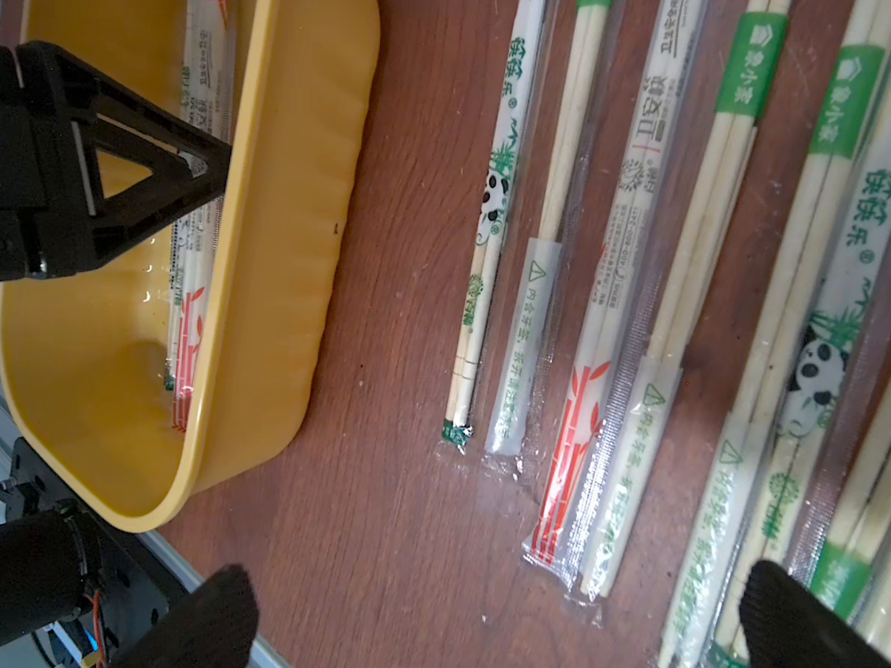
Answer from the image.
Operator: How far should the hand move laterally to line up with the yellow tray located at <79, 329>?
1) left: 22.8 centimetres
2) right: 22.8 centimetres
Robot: 1
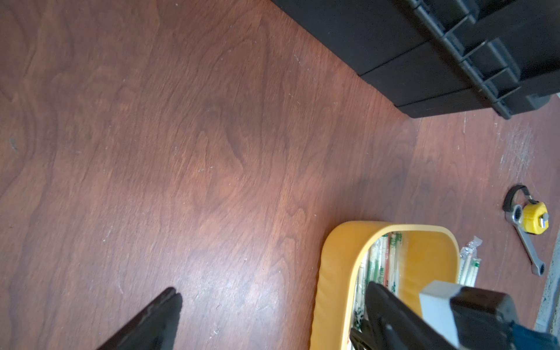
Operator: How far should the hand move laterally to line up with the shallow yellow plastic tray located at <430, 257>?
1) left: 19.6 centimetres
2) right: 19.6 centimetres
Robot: 2
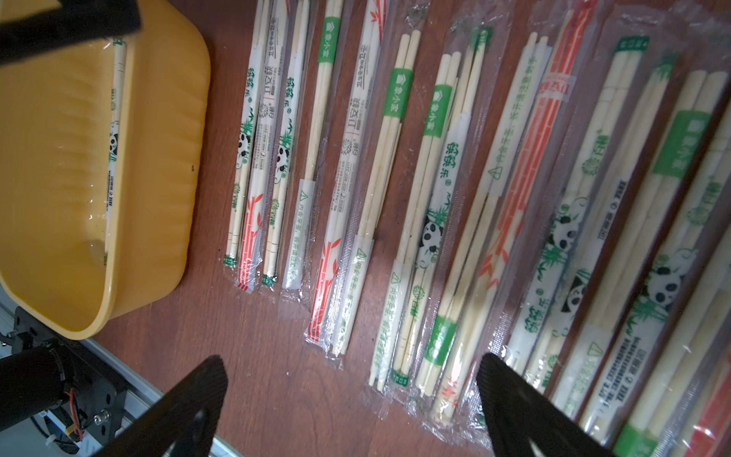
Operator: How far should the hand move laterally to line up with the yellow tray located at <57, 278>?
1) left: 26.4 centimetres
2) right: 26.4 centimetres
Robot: 1
